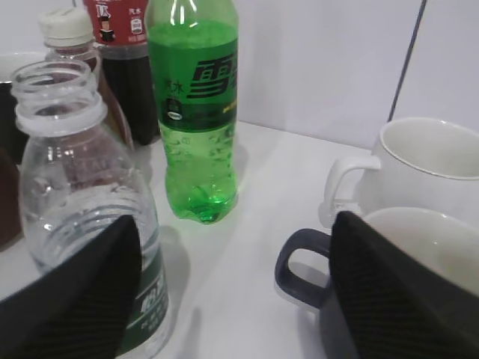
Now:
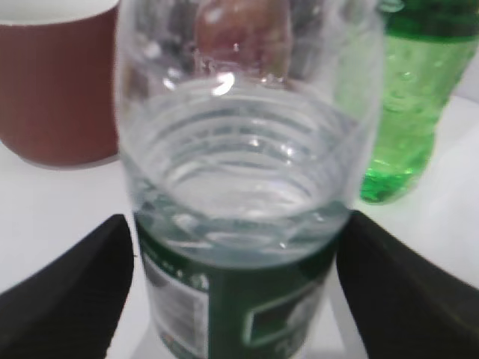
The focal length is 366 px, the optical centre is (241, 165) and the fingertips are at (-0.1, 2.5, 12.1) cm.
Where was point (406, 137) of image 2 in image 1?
[215, 180]
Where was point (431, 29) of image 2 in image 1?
[200, 126]
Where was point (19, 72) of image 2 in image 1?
out of view
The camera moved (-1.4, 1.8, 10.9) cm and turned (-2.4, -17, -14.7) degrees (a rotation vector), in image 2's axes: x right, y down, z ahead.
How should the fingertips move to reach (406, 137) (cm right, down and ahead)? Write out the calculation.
In image 1: (215, 180)
Lens distortion: small
Without the rotation = (215, 180) rotated by (2.4, 17, 14.7) degrees = (323, 172)
Parallax in x = 323 - 406 = -83 px
Pixels from centre = 323 - 241 = 82 px
Depth = (focal length * move right - pixels from centre * move ahead) / parallax = (366 * (-1.4) - 82 * 10.9) / (-83) = (-512.4 - 893.8) / (-83) = -1406.2 / (-83) = 16.9 cm
Right of the camera = (x - centre x) * depth / focal length = (406 - 241) * 16.9 / 366 = 7.6 cm
Down from the camera = (y - centre y) * depth / focal length = (137 - 165) * 16.9 / 366 = -1.3 cm
Offset = (right, down, depth) - fingertips = (7.6, -1.3, 16.9) - (-0.1, 2.5, 12.1) = (7.7, -3.8, 4.8) cm
If I closed now, would that point be between the fingertips? no
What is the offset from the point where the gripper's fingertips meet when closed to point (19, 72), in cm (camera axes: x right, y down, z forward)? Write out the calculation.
In image 1: out of view, so can't triangulate
Depth by eye ≈ 17.2 cm
Right of the camera ≈ -10.3 cm
Down from the camera ≈ -4.3 cm
Offset = (right, down, depth) - fingertips = (-10.3, -4.3, 17.2) - (-0.1, 2.5, 12.1) = (-10.2, -6.8, 5.1) cm
If I closed now, would that point be between the fingertips? no
